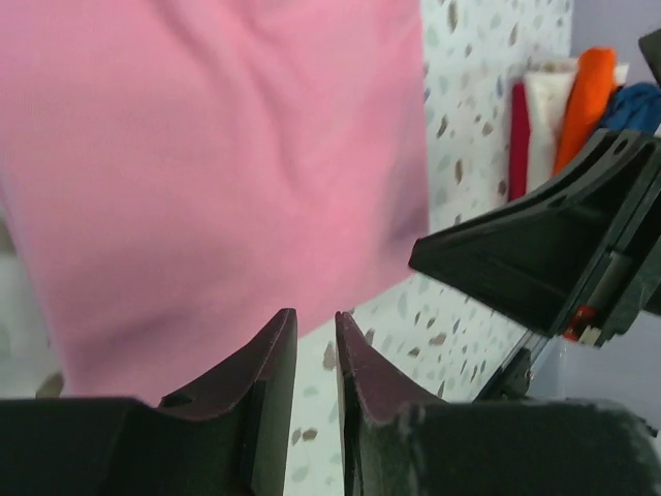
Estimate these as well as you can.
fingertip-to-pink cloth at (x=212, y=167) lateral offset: 0.05 meters left
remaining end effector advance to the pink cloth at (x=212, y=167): 0.07 meters
